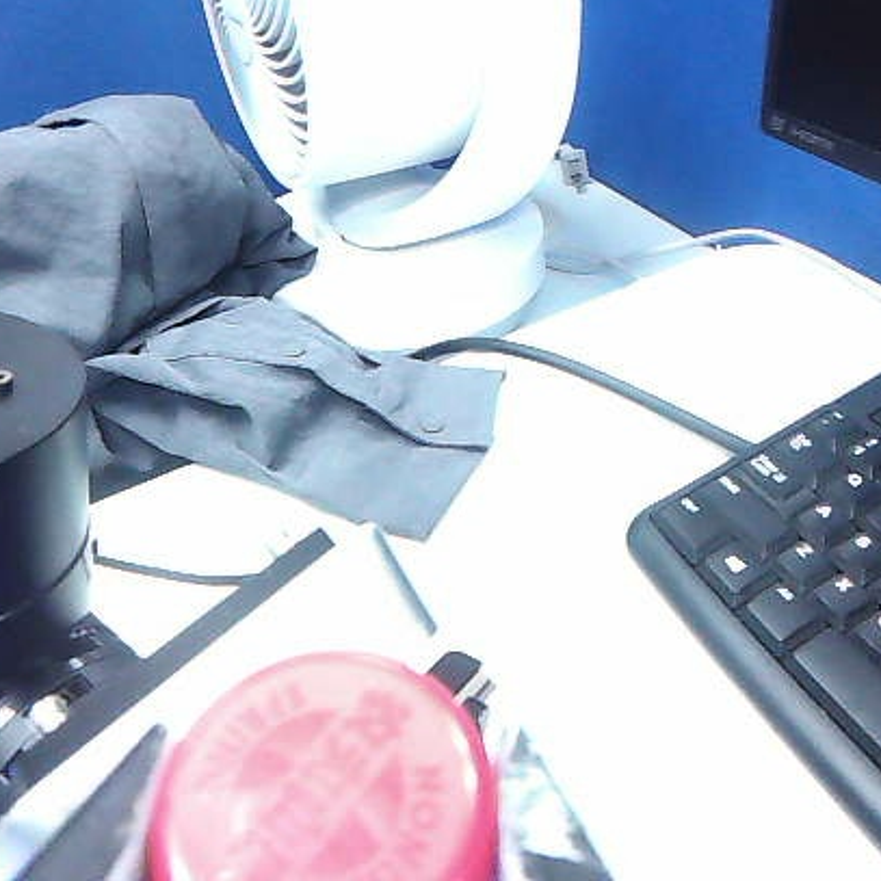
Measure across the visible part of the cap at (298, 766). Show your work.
Physical size ≈ 2.9 cm
Endpoints: (159, 766), (494, 766)
Apparent size = 494 - 159 = 335 px
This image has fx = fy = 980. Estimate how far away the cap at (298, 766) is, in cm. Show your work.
Distance = focal length * physical size / apparent size = 980 * 2.9 / 335 = 8.5 cm
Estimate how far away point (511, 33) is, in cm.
48.6
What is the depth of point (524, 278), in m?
0.600
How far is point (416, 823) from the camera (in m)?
0.080
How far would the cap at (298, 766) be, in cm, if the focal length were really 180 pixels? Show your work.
Distance = focal length * physical size / apparent size = 180 * 2.9 / 335 = 1.6 cm
